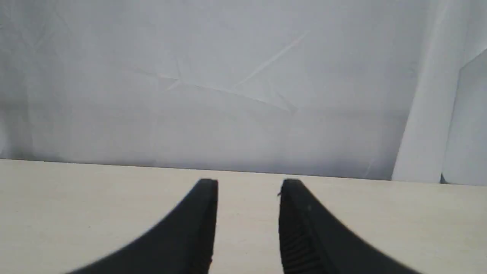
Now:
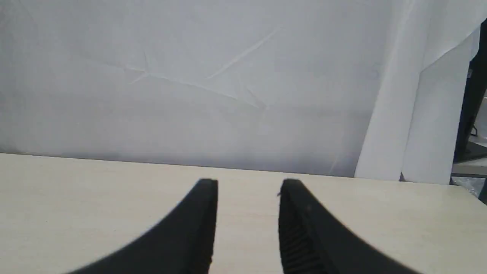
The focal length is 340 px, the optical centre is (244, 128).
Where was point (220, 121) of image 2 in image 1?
[251, 126]
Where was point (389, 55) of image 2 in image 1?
[425, 53]
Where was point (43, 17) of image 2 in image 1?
[80, 30]
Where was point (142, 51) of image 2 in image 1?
[173, 60]
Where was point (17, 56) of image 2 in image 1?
[58, 68]
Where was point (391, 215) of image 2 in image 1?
[431, 220]
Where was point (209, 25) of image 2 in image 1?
[238, 31]
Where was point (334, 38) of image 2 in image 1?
[366, 38]
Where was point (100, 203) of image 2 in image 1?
[137, 208]
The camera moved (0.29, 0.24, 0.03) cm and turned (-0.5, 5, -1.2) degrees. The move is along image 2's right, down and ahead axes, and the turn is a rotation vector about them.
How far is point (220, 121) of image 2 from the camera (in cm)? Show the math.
In image 1: (251, 126)
Lens distortion: small
Without the rotation = (251, 126) rotated by (0.5, -5, 1.2) degrees = (221, 123)
Parallax in y = 123 - 121 = 2 px, too small to triangulate
Estimated depth ≈ 69.6 cm
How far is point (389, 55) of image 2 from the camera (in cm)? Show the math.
In image 1: (425, 53)
Lens distortion: small
Without the rotation = (425, 53) rotated by (0.5, -5, 1.2) degrees = (390, 56)
Parallax in x = 390 - 389 = 1 px, too small to triangulate
Estimated depth ≈ 64.6 cm
